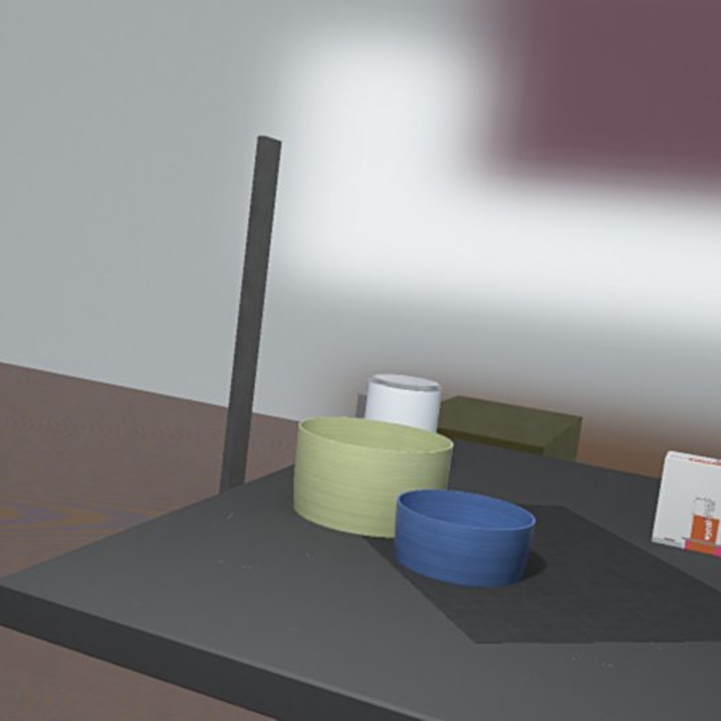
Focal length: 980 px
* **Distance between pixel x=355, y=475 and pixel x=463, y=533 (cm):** 12.5
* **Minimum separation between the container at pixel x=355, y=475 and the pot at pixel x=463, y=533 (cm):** 0.8
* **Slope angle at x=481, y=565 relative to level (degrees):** 84
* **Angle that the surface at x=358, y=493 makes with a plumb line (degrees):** 2
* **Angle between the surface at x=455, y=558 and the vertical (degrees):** 5
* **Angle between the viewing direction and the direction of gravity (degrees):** 83
